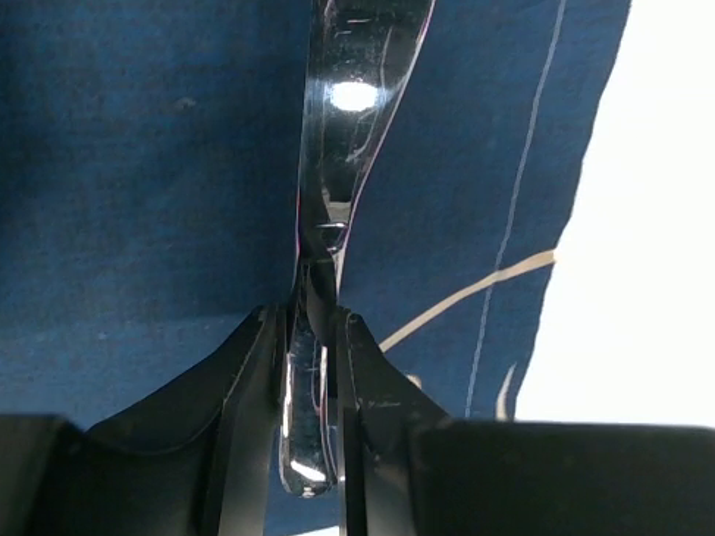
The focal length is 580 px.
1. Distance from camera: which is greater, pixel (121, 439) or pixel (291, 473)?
Pixel (291, 473)
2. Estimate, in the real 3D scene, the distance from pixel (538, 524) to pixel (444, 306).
Approximately 14.7 cm
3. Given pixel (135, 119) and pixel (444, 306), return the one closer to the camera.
Pixel (135, 119)
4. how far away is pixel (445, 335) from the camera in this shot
Approximately 18.4 cm
